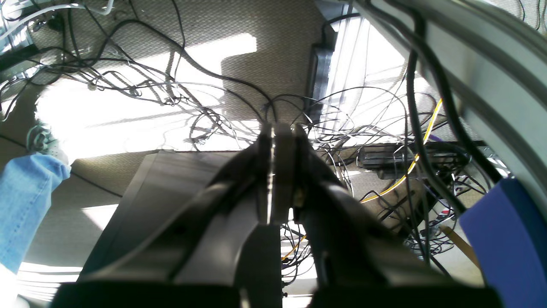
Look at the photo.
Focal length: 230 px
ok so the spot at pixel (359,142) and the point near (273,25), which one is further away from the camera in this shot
the spot at pixel (359,142)
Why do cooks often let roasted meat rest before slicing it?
Resting helps the meat keep more of its juices when it is cut.
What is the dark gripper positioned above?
A surface with tangled cables
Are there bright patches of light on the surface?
Yes, there are.
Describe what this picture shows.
A dark gripper reaches over a sunlit surface strewn with tangled black cables, with light blue fabric on the left and a dark blue object on the right.
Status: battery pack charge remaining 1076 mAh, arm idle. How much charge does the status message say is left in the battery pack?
The battery pack has 1076 mAh remaining.
